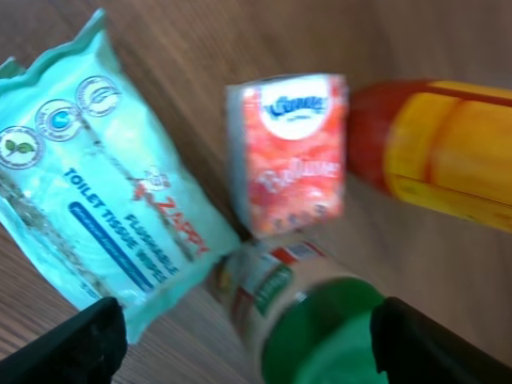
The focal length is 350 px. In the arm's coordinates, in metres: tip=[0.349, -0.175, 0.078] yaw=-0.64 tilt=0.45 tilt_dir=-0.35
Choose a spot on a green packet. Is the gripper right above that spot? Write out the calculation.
Green packet: pixel (47, 143)
Spot straight below the gripper: (174, 203)
Error right in the picture ~ -0.046 m
Error up in the picture ~ 0.042 m
Picture right, in the arm's axes = (cos(yaw), sin(yaw)) = (cos(-0.64), sin(-0.64)) = (0.802, -0.597)
Picture up, in the arm's axes = (-sin(yaw), cos(yaw)) = (0.597, 0.802)
Move = error right * picture right + error up * picture up = -0.046 * (0.802, -0.597) + 0.042 * (0.597, 0.802) = (-0.012, 0.061) m
New position = tip + move = (0.349, -0.175) + (-0.012, 0.061) = (0.337, -0.114) m
Distance to move = sqrt((-0.012)**2 + 0.061**2) = 0.062 m
Lined up (within 0.02 m)? 0.062 >= 0.02, so no
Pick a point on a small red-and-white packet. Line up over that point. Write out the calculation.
Small red-and-white packet: pixel (287, 110)
Spot straight below the gripper: (174, 203)
Error right in the picture ~ 0.048 m
Error up in the picture ~ 0.047 m
Picture right, in the arm's axes = (cos(yaw), sin(yaw)) = (cos(-0.64), sin(-0.64)) = (0.802, -0.597)
Picture up, in the arm's axes = (-sin(yaw), cos(yaw)) = (0.597, 0.802)
Move = error right * picture right + error up * picture up = 0.048 * (0.802, -0.597) + 0.047 * (0.597, 0.802) = (0.067, 0.009) m
New position = tip + move = (0.349, -0.175) + (0.067, 0.009) = (0.416, -0.166) m
Distance to move = sqrt(0.067**2 + 0.009**2) = 0.068 m
Already lined up (within 0.02 m)? 0.068 >= 0.02, so no
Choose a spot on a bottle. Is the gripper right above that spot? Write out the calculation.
Bottle: pixel (474, 150)
Spot straight below the gripper: (174, 203)
Error right in the picture ~ 0.093 m
Error up in the picture ~ 0.037 m
Picture right, in the arm's axes = (cos(yaw), sin(yaw)) = (cos(-0.64), sin(-0.64)) = (0.802, -0.597)
Picture up, in the arm's axes = (-sin(yaw), cos(yaw)) = (0.597, 0.802)
Move = error right * picture right + error up * picture up = 0.093 * (0.802, -0.597) + 0.037 * (0.597, 0.802) = (0.097, -0.026) m
New position = tip + move = (0.349, -0.175) + (0.097, -0.026) = (0.446, -0.201) m
Distance to move = sqrt(0.097**2 + (-0.026)**2) = 0.100 m
Lined up (within 0.02 m)? 0.100 >= 0.02, so no
